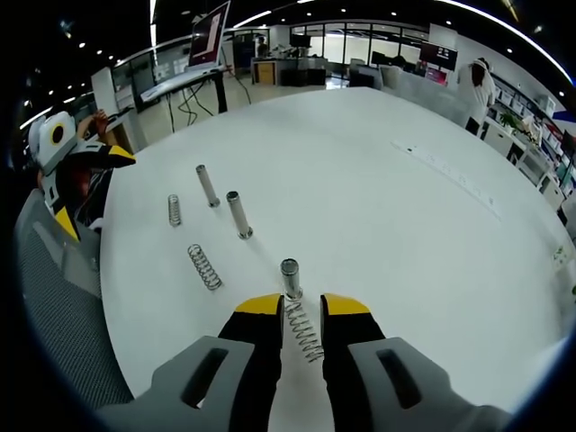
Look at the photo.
Operator: Not the pixel distance, the real one: how far is point (343, 176) from point (265, 246) in millimetres? Digits only.
Robot: 156
Operator: Not the pixel distance, the real one: how far is point (280, 67) from point (265, 50) in millimetres? Digits only.
Robot: 1214
Operator: Not the pixel distance, the real one: how far is point (181, 303) from point (183, 287) in millimetres? Digits only.
Robot: 18
Operator: Which sits in front relative to the camera, point (280, 67) or point (265, 246)?
Robot: point (265, 246)
Operator: Which one is more in the foreground, point (181, 303) or point (343, 176)?
Robot: point (181, 303)
Operator: Depth estimate for point (183, 287), please. Measure in millimetres. Digits only.
Robot: 160
Operator: What's the distance to point (419, 101) from the camera position in millimetres? Digits only.
Robot: 741
Operator: Along the viewing direction, how far away is point (265, 50) in millimetres? Digits only.
Robot: 3708
